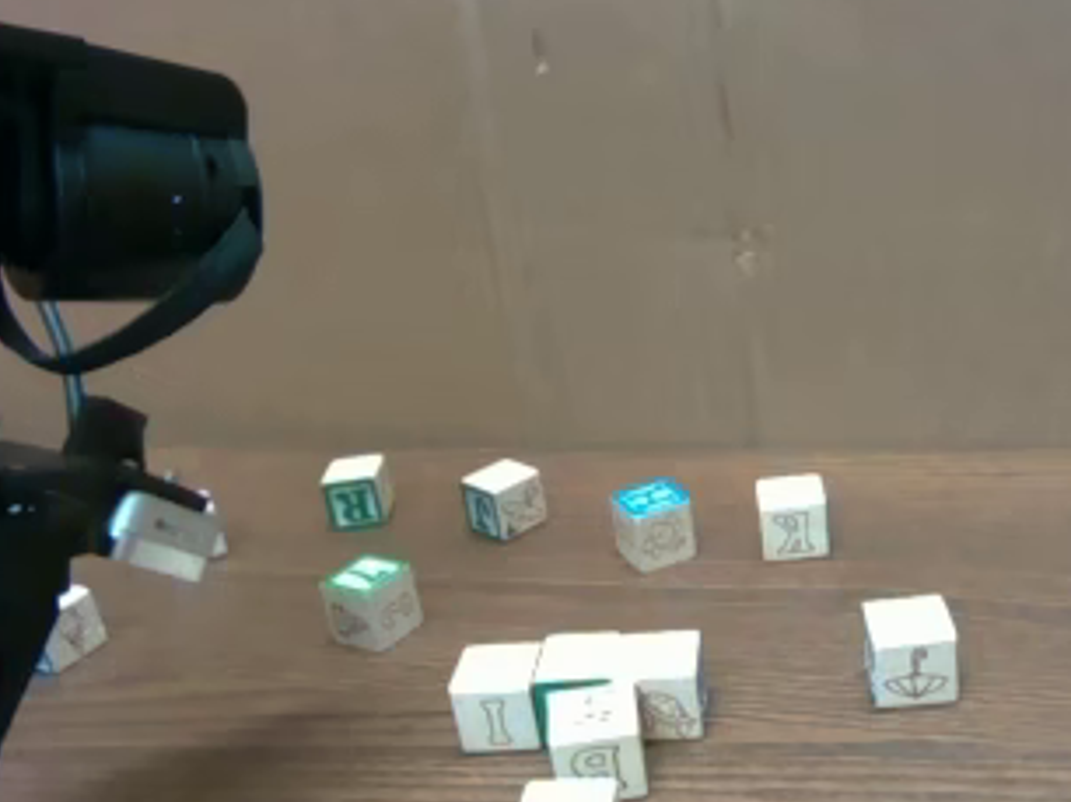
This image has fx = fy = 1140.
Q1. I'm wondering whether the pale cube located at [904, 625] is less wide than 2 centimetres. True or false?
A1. False

